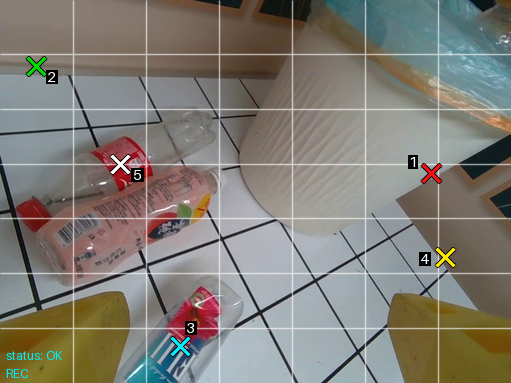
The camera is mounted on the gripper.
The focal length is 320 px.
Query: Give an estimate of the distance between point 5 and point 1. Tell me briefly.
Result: Estimated: 0.323m.
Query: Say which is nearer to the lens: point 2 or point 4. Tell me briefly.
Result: Looks like point 2.
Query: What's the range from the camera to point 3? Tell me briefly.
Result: Estimated at 0.259m.
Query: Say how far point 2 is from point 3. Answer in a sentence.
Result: I get 0.425m.
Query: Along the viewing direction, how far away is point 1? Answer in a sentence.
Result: It's about 0.322m away.
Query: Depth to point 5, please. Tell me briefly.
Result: 0.330m, roughly.
